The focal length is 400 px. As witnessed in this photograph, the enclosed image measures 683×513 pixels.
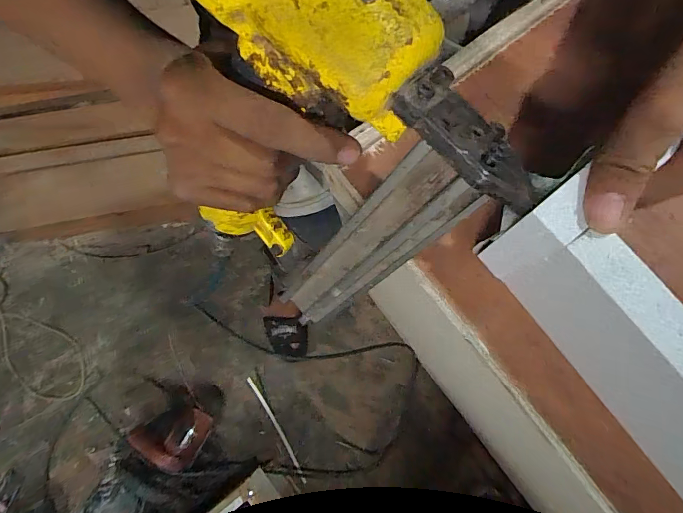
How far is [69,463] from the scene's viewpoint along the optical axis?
3.683 feet

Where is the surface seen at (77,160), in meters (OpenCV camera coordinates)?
(-0.971, -0.355, 1.481)

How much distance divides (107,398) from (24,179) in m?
0.774

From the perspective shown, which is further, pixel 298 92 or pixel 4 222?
pixel 4 222

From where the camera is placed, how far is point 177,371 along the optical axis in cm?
112.2

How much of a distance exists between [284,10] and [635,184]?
141mm

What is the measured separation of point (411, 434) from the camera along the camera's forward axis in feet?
3.490

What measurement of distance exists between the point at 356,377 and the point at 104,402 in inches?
28.92

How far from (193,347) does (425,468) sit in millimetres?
716

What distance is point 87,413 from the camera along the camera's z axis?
115.5cm

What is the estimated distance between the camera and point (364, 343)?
1134 millimetres

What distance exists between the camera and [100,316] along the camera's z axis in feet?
4.127

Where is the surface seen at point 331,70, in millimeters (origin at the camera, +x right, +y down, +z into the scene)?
(-4, -71, 153)

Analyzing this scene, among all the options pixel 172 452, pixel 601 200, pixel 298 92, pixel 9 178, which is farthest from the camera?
pixel 9 178

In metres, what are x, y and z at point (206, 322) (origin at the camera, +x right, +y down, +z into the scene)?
(-0.402, 0.197, 1.194)

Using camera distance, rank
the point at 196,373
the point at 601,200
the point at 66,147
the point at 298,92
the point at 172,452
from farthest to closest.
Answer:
the point at 66,147, the point at 196,373, the point at 172,452, the point at 298,92, the point at 601,200

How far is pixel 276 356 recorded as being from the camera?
115.4 cm

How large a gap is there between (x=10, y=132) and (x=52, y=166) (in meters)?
0.188

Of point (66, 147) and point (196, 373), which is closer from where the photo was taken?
point (196, 373)

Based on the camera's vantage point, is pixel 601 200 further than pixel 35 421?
No

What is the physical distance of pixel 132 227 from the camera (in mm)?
1286

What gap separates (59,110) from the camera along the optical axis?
1506 millimetres

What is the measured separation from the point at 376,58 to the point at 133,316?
123.6cm
